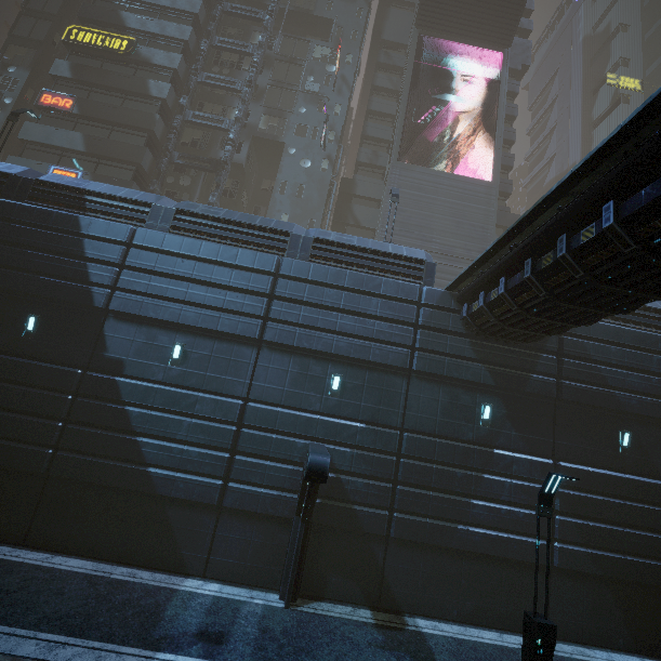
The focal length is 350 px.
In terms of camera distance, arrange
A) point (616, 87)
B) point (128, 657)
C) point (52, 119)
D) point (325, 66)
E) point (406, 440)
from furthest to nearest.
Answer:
point (616, 87) > point (325, 66) > point (52, 119) > point (406, 440) > point (128, 657)

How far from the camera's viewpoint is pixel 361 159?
32.2 meters

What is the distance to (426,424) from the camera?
43.5 feet

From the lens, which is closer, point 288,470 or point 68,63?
point 288,470

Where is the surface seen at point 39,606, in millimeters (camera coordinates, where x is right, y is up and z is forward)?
(-7397, -7020, 8856)

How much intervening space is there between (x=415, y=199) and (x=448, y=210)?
110 inches

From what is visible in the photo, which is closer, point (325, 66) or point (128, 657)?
point (128, 657)

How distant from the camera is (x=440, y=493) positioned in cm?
1257

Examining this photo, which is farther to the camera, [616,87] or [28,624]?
[616,87]

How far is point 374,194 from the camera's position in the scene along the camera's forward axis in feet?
103

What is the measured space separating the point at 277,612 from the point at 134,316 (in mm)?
11249

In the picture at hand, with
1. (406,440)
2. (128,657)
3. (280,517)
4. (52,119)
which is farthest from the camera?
(52,119)

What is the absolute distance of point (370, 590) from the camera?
11.8m

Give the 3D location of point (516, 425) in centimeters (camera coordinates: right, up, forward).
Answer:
(731, -374, 1346)

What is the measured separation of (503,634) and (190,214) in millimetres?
19719

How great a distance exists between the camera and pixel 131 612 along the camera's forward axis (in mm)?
9243

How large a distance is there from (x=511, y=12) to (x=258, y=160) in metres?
26.5

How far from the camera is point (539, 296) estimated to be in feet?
32.3

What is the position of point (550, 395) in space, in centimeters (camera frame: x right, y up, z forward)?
(873, -258, 1361)

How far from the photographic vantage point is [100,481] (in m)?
11.9

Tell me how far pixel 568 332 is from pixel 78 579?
19.3 m

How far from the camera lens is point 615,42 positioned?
153 feet

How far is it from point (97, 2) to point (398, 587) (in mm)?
45685
